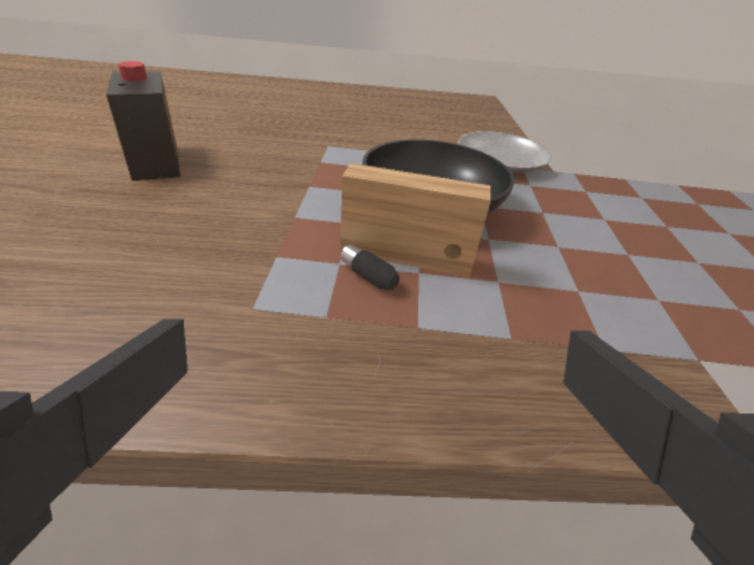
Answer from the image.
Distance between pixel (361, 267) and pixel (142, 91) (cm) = 22.9
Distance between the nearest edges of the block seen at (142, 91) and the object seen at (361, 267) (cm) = 18.9
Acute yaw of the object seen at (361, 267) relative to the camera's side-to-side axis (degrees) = 43
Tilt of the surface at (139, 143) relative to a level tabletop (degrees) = 90
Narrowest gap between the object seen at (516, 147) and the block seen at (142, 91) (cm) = 27.4
